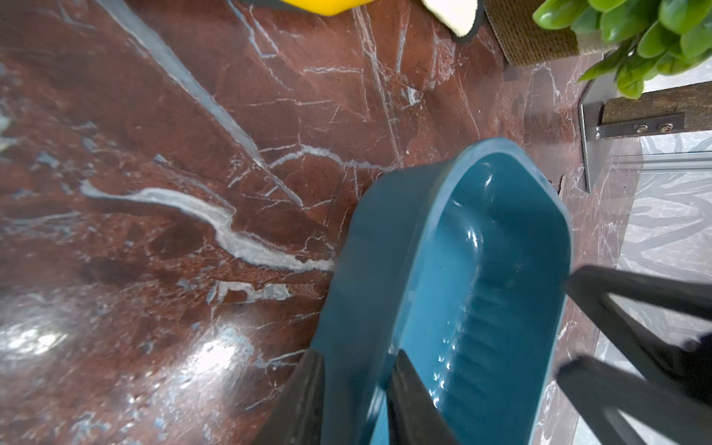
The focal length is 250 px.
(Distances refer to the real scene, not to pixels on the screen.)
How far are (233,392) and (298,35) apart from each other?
0.521 ft

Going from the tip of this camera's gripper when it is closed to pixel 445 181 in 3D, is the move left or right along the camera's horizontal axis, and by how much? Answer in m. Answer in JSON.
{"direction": "right", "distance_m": 0.031}

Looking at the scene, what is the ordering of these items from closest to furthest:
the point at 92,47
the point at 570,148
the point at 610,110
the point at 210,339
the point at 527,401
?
the point at 92,47 → the point at 210,339 → the point at 527,401 → the point at 570,148 → the point at 610,110

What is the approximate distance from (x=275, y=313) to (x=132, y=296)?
0.056 metres

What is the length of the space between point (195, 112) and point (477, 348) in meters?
0.234

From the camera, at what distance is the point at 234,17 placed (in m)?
0.100

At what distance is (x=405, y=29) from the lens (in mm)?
149

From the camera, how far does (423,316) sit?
183mm

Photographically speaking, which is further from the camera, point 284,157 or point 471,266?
point 471,266

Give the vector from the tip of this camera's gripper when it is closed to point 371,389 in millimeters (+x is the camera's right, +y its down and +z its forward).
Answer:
(5, -1, -17)

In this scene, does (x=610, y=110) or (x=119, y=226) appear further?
(x=610, y=110)

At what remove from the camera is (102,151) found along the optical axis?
0.274 feet

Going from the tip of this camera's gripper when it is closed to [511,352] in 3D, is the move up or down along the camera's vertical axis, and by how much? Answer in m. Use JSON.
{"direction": "down", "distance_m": 0.041}

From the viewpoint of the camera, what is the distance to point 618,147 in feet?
1.517

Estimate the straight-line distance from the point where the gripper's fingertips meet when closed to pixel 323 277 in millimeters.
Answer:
51

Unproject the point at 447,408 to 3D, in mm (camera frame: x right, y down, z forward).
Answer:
(74, 140, 199)

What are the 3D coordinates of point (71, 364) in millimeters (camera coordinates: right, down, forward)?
(-97, 46, 85)

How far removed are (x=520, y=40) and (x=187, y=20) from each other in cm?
22.2

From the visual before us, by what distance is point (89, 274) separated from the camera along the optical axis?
8.5cm

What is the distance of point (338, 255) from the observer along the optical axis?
14.2 cm

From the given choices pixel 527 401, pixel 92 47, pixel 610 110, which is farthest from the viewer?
pixel 610 110

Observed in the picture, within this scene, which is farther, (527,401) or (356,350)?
(527,401)

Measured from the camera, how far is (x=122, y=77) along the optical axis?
3.31 inches

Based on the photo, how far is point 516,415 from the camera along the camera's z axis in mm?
174

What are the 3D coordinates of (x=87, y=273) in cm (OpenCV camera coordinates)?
(-9.1, 1.7, 8.5)

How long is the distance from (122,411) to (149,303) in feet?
0.131
